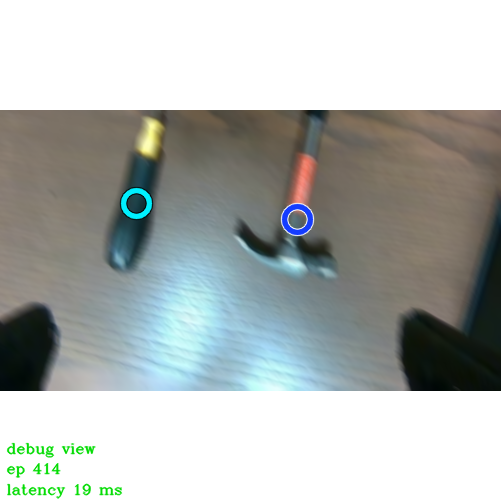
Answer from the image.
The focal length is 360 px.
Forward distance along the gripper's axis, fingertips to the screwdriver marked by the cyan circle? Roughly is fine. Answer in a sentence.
It's 13 centimeters.

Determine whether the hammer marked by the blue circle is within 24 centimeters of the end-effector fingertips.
Yep

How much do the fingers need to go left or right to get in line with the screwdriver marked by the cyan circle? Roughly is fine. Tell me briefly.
6 centimeters left, roughly.

